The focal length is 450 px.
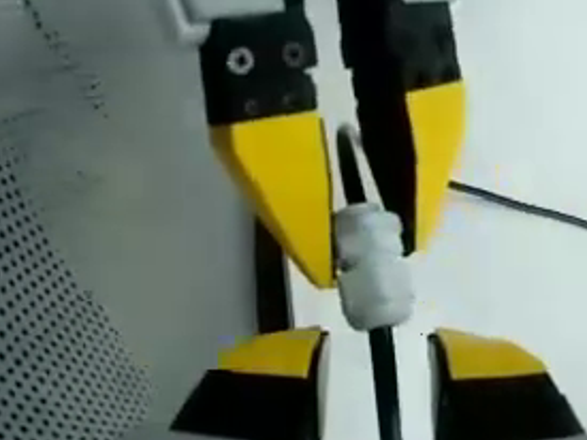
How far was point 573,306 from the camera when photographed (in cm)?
28.8

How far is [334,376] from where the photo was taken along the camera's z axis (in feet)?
0.83

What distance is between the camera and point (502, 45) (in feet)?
1.45

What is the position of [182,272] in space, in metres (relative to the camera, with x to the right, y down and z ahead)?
(-0.068, 0.033, 0.268)

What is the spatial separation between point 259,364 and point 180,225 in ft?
0.64

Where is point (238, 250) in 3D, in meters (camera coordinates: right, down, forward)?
(-0.035, 0.020, 0.282)

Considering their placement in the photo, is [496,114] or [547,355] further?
[496,114]

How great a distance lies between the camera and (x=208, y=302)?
0.26 meters

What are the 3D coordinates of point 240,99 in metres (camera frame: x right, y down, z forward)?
(-0.011, -0.024, 0.087)

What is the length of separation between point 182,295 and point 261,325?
49 mm

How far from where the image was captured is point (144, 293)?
0.836ft

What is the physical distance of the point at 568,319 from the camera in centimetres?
28.3

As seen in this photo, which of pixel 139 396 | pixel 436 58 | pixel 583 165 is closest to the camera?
pixel 436 58

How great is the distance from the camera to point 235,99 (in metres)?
0.09

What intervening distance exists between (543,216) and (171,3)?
339mm

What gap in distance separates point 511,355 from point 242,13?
0.302 ft

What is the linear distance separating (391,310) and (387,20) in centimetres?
7.0

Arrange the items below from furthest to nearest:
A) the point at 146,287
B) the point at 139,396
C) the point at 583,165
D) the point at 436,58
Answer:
1. the point at 583,165
2. the point at 146,287
3. the point at 139,396
4. the point at 436,58

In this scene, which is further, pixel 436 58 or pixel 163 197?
pixel 163 197

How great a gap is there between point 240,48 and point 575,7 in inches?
27.50

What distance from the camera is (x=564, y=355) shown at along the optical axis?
0.881 feet

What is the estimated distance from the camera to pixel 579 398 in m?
0.25

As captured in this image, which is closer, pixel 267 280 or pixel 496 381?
pixel 496 381
